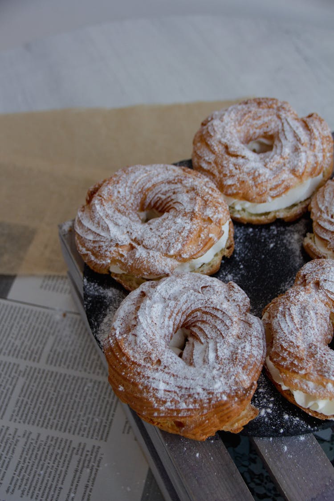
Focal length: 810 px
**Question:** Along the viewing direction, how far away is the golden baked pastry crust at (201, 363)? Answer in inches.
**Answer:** About 16.9 inches

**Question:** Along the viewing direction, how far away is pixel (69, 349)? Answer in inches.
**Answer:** About 22.0 inches

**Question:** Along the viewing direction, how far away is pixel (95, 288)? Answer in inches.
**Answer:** About 19.5 inches

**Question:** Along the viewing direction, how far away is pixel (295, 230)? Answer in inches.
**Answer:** About 20.7 inches

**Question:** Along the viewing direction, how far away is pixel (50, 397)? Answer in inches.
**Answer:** About 21.0 inches

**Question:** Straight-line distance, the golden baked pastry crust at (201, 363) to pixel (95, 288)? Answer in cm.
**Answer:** About 9.8 centimeters

